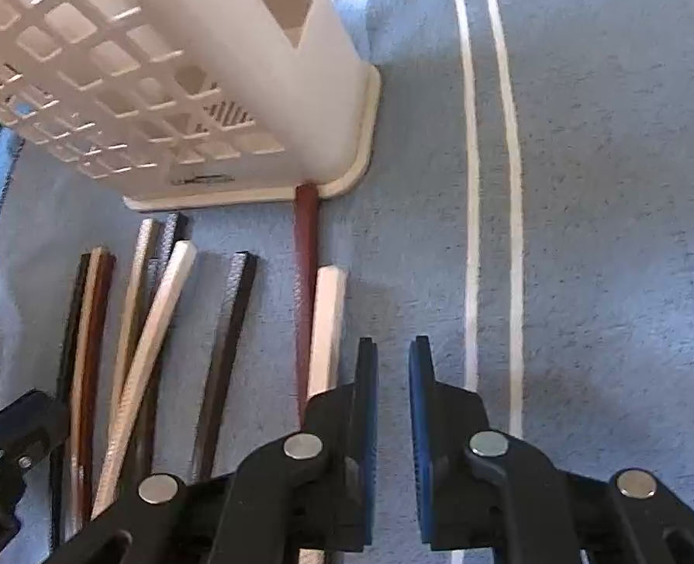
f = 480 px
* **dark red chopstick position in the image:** (307, 272)
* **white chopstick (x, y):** (328, 326)
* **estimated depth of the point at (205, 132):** 14cm.
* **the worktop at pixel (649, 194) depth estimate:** 12cm.
